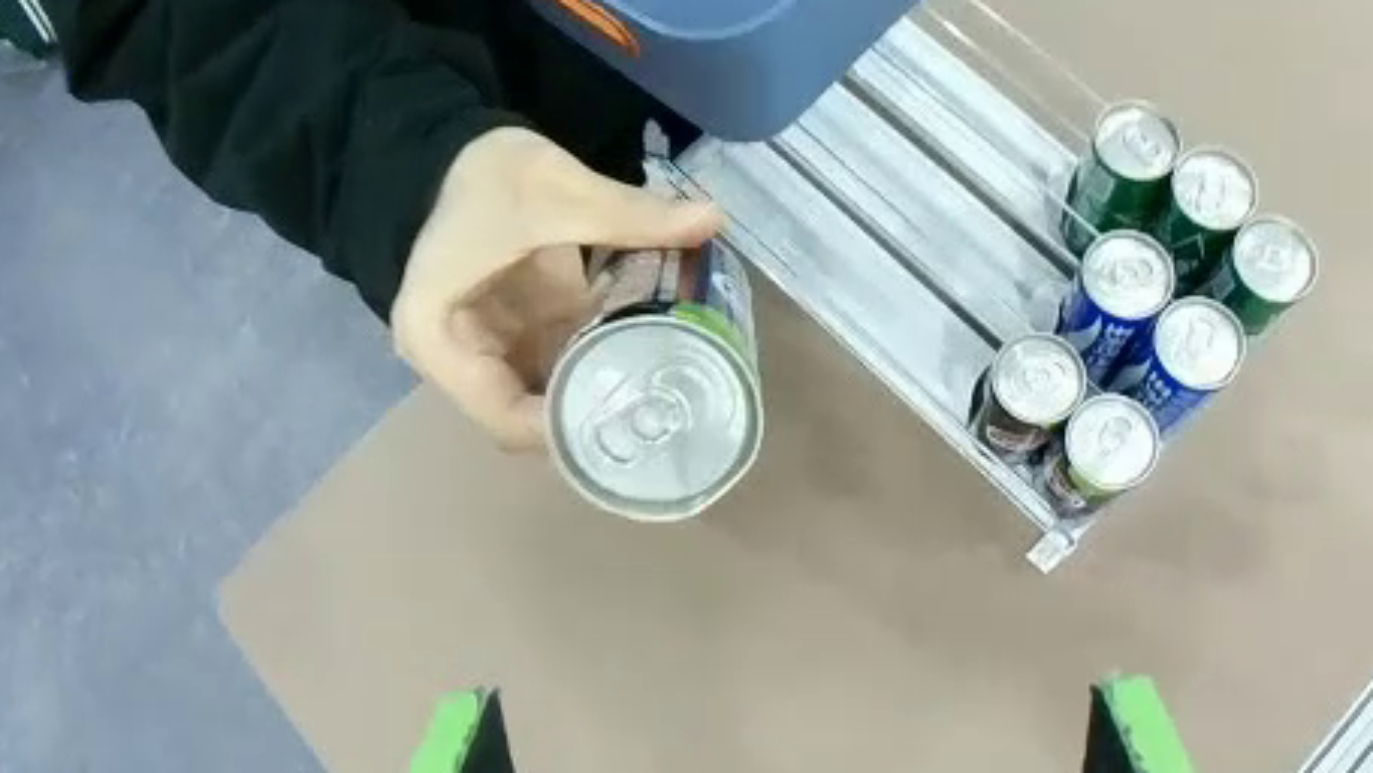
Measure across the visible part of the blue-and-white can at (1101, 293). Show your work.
Real span ≈ 4.6 cm
Edge pixels: (1078, 275), (1144, 327)
Span in pixels = √((1144 − 1078)² + (327 − 275)²) = 84 px
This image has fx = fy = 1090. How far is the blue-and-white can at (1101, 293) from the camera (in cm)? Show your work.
Distance = focal length × real span ÷ span in pixels = 1090 × 4.6 ÷ 84 = 59.7 cm
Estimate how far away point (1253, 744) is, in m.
0.628
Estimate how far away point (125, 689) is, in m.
1.513
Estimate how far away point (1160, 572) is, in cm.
66.4
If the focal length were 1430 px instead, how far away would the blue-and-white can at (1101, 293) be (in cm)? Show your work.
Distance = focal length × real span ÷ span in pixels = 1430 × 4.6 ÷ 84 = 78.3 cm
